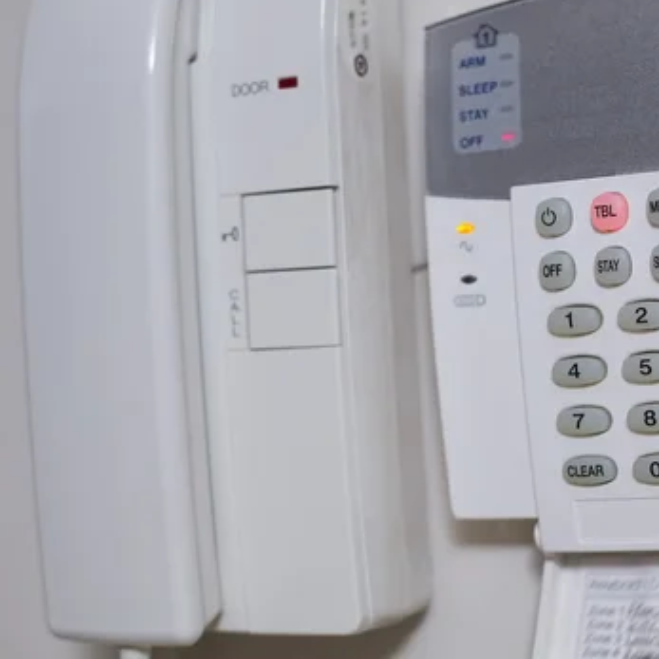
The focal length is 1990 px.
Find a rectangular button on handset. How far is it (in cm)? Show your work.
Position in the image: (291, 230)
Edge pixels: (245, 240), (335, 219)
Span in pixels = sqrt((335 - 245)^2 + (240 - 219)^2) = 92 px
True span ≈ 2.2 cm
Depth = focal length * true span / span in pixels = 1990 * 2.2 / 92 = 47.6 cm
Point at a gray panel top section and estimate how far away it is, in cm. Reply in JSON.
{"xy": [658, 78], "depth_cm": 47.6}
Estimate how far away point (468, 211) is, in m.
0.493
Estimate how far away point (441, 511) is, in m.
0.510
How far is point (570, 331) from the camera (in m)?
0.476
